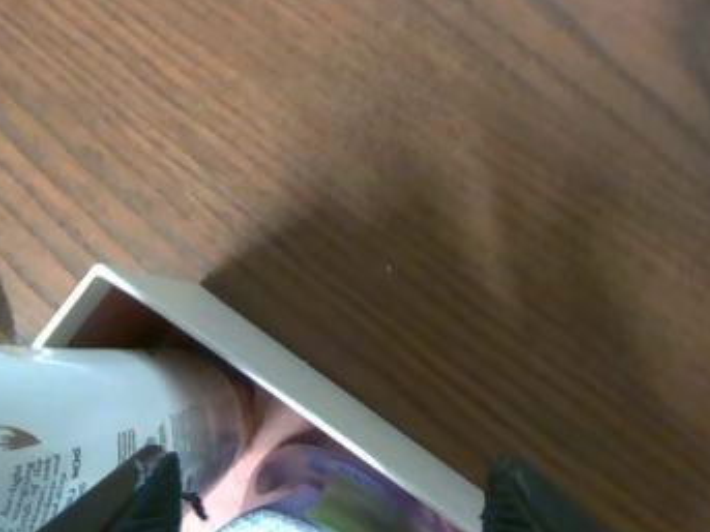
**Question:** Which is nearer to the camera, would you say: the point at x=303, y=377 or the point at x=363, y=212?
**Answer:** point at x=303, y=377

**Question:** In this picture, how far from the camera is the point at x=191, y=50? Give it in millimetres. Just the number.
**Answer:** 252

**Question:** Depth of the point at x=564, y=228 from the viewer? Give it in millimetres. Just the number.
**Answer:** 244

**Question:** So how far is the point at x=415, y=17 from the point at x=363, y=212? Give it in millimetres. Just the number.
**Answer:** 76

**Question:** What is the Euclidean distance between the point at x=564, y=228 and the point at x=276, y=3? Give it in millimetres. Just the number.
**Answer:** 136

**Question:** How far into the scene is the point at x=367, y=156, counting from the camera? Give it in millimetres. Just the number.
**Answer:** 248

